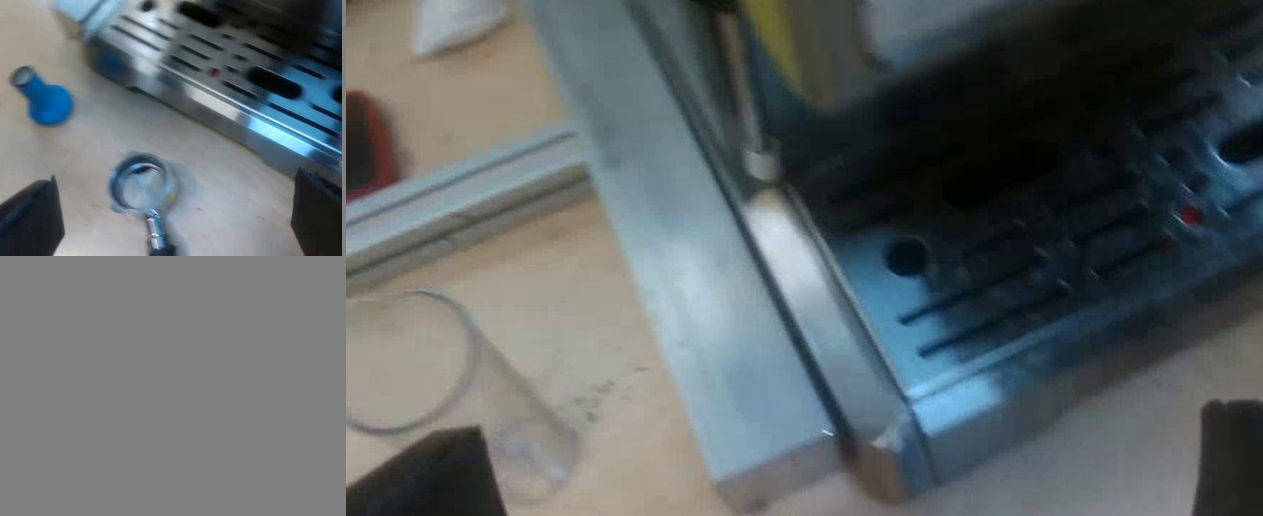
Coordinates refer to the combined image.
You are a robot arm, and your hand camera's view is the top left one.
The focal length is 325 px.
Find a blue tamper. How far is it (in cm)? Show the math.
Pixel: (46, 101)
Edge pixels: (10, 80), (69, 116)
Size in pixels = sqrt((69 - 10)**2 + (116 - 80)**2) = 69 px
Actual size ~ 7.5 cm
Depth = focal length * actual size / size in pixels = 325 * 7.5 / 69 = 35.3 cm
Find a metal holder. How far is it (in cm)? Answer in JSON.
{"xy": [144, 184], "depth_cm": 33.5}
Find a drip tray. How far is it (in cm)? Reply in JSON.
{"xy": [240, 90], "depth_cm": 30.4}
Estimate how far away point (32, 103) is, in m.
0.34
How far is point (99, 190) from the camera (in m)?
0.34
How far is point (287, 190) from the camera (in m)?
0.32
